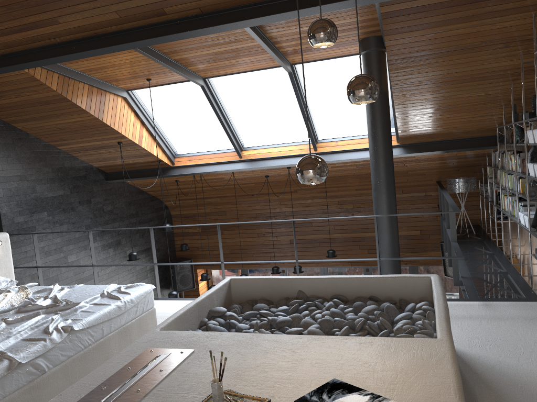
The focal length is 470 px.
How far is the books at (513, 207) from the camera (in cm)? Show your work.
Edge pixels: (512, 195), (513, 216)
Physical span ≈ 26.0 cm
Apparent span = √((513 − 512)² + (216 − 195)²) = 21 px
Distance from the camera = focal length × physical span / apparent span = 470 × 26.0 / 21 = 581.9 cm
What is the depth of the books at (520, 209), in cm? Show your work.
Edge pixels: (515, 200), (515, 216)
Physical span ≈ 19.5 cm
Apparent span = 216 − 200 = 16 px
Distance from the camera = focal length × physical span / apparent span = 470 × 19.5 / 16 = 572.8 cm
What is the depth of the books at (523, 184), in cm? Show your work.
Edge pixels: (521, 176), (521, 194)
Physical span ≈ 21.0 cm
Apparent span = 194 − 176 = 18 px
Distance from the camera = focal length × physical span / apparent span = 470 × 21.0 / 18 = 548.3 cm
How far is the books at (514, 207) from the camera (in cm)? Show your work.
Edge pixels: (512, 195), (514, 216)
Physical span ≈ 26.3 cm
Apparent span = √((514 − 512)² + (216 − 195)²) = 21 px
Distance from the camera = focal length × physical span / apparent span = 470 × 26.3 / 21 = 588.6 cm
